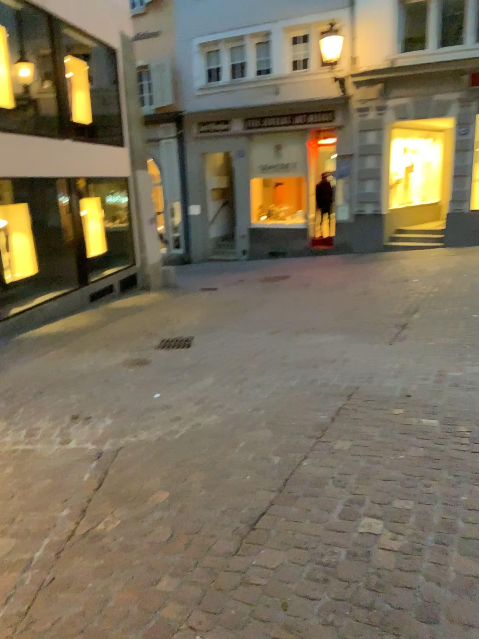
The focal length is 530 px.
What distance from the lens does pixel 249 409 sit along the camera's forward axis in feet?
12.2

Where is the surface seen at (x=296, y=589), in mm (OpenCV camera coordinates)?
(208, 983, 1888)

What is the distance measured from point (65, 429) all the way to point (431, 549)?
8.24 feet

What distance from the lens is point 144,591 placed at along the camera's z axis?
6.52ft

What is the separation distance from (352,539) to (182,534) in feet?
2.39

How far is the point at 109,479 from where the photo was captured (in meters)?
2.88

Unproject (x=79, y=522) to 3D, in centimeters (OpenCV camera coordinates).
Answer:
(-75, 98, 249)

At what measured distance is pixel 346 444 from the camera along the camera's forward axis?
2.98 m

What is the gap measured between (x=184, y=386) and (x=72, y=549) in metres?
2.13

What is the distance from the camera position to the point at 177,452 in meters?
3.15

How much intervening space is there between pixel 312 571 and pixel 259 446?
115cm

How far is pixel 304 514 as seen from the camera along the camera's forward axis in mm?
2350

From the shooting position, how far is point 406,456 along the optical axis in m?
2.75

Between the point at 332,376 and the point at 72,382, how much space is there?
225cm

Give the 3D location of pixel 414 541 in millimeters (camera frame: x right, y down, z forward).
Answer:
(680, 887, 2055)

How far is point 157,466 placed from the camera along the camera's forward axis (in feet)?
9.77

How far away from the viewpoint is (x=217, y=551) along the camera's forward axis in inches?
85.2
